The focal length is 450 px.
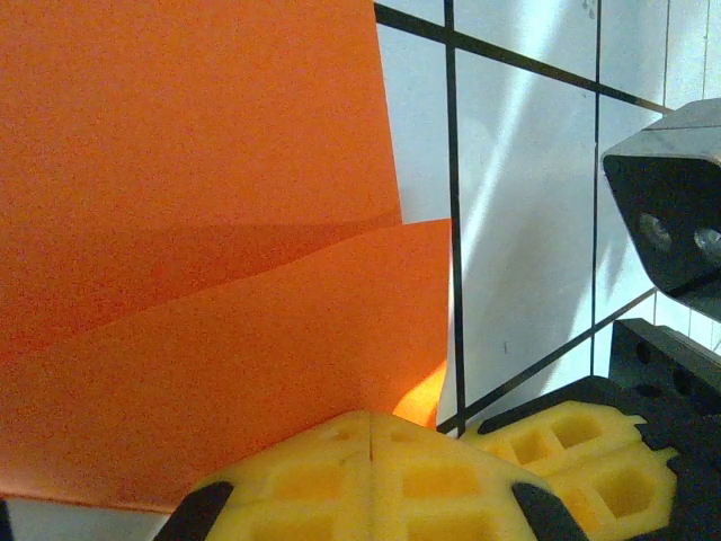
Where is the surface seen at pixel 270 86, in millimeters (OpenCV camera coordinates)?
(-15, -32, 75)

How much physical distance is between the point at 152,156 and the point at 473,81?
0.286ft

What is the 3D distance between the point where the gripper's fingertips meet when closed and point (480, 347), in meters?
0.051

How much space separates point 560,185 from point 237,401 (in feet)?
0.447

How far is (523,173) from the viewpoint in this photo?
0.139 metres

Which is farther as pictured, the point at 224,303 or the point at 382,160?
the point at 382,160

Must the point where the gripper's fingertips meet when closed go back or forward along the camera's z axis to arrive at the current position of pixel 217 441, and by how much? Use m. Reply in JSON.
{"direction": "back", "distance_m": 0.022}

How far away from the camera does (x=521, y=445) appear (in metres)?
0.113

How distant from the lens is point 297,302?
0.260 ft

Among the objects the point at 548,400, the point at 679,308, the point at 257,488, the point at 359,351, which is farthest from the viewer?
the point at 679,308

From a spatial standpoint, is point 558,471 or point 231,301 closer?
point 231,301

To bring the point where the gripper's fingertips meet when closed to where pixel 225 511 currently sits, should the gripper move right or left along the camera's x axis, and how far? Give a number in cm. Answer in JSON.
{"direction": "left", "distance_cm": 1.9}

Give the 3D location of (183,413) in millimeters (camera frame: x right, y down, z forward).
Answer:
(-27, 21, 68)

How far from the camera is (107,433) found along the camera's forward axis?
0.200 feet

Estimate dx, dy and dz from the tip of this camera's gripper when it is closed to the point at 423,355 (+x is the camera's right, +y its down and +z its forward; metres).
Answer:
(0.014, -0.015, 0.011)

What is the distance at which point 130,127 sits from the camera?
6.2 cm

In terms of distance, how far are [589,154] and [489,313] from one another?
0.297 feet

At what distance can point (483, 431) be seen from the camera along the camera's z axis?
12.1 centimetres

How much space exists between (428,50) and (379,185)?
3.8 centimetres

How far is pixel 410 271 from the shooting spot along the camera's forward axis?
0.098 meters

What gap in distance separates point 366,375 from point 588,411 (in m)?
0.060

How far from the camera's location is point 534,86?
0.140 metres

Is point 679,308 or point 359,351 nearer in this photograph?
point 359,351

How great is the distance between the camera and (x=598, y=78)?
176 mm

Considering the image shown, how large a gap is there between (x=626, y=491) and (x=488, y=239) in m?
0.069

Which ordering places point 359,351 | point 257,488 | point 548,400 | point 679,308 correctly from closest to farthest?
point 257,488 < point 359,351 < point 548,400 < point 679,308

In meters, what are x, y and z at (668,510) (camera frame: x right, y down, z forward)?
(0.058, 0.044, 0.082)
